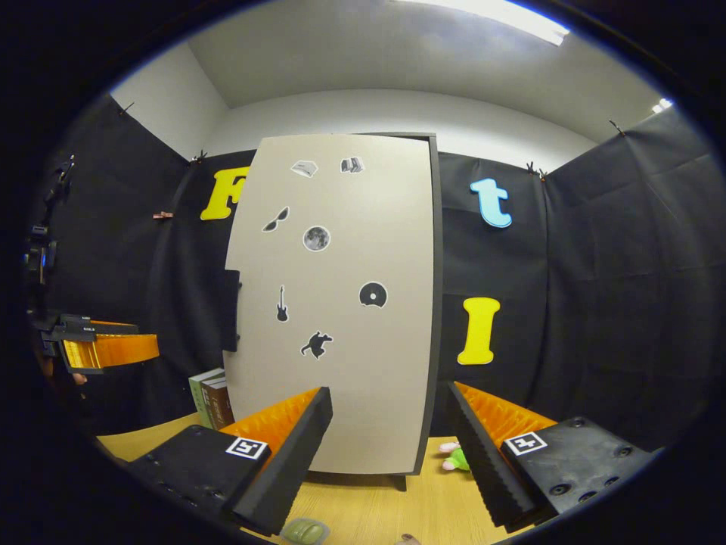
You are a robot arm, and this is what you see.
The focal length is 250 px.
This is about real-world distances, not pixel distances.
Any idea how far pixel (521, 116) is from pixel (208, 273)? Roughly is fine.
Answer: 233 centimeters
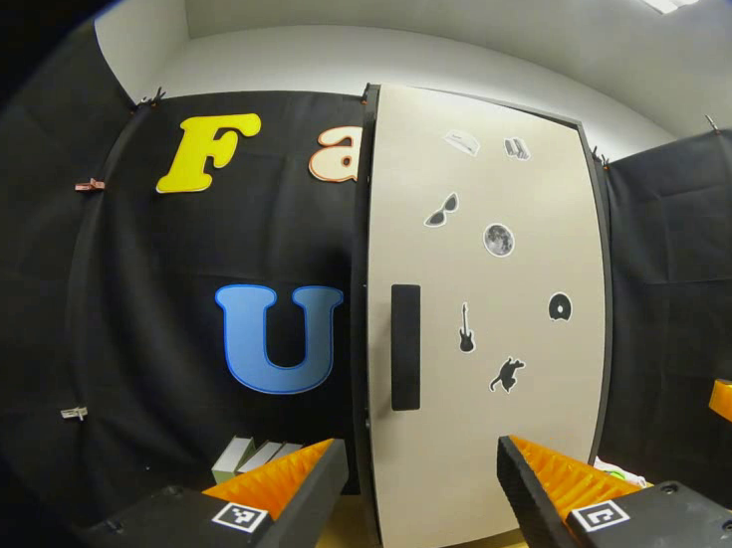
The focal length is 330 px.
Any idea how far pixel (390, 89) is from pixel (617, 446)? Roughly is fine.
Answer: 152 centimeters
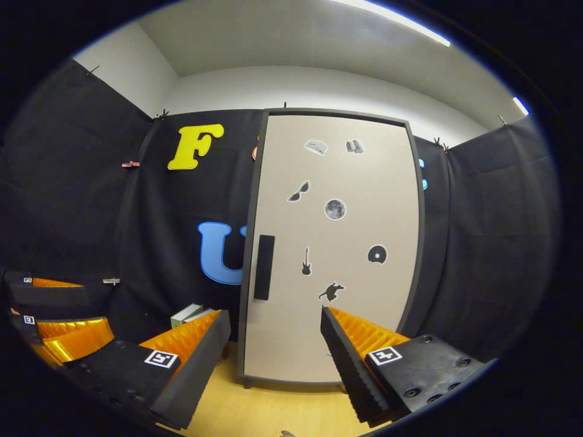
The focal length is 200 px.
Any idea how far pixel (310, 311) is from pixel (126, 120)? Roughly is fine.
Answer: 138 centimeters
